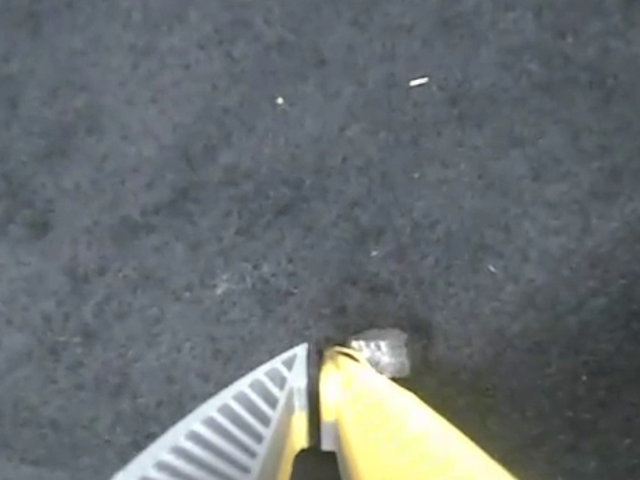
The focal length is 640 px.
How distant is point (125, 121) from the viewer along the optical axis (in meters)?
0.12

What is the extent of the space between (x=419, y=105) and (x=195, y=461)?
6.9 cm

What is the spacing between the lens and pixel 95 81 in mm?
114

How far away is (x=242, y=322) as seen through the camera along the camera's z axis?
12.0cm

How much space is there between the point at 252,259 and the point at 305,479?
0.05 m

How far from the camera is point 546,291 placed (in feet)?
0.38

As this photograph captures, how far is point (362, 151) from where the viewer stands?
11.3cm

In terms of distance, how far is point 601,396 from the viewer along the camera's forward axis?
4.64 inches

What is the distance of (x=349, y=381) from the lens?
4.35 inches

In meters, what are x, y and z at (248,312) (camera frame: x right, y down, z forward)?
(-0.013, 0.014, 0.120)

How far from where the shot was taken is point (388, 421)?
0.327 feet

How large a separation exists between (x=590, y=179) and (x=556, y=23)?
2.7 centimetres

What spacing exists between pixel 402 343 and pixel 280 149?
42 mm

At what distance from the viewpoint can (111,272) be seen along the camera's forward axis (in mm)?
120

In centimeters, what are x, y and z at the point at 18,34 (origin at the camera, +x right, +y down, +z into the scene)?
(-5.2, -3.5, 11.4)

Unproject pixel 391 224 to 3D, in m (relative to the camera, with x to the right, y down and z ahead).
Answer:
(0.013, -0.003, 0.115)

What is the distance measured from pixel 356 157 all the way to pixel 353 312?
29mm
